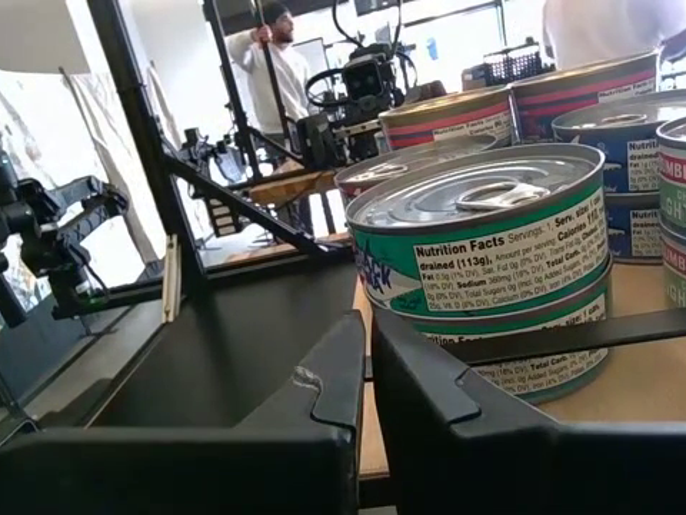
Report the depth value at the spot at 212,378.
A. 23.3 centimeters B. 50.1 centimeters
B
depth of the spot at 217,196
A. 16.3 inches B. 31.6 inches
B
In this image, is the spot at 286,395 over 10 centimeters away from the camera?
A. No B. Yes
A
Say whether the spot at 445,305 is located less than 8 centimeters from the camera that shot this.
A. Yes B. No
B
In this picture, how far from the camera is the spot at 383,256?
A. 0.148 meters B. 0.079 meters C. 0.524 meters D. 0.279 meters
A
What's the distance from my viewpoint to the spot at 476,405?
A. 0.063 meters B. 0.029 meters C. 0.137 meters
A
